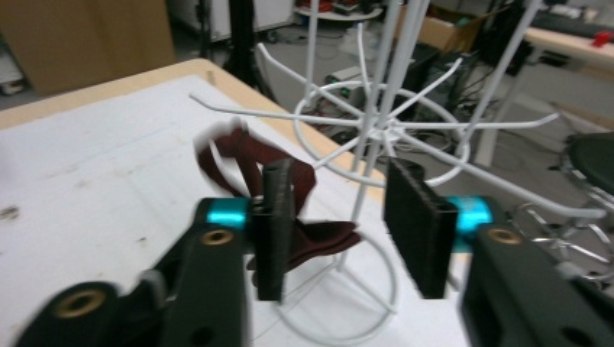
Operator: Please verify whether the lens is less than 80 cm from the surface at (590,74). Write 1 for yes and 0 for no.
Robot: 0
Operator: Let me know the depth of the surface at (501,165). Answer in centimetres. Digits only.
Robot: 160.3
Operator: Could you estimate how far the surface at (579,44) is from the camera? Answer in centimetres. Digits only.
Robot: 102.7
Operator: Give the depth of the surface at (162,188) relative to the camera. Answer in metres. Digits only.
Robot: 0.398
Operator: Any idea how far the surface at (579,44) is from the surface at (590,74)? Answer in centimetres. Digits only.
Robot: 48.0
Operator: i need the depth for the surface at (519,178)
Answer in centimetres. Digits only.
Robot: 154.1
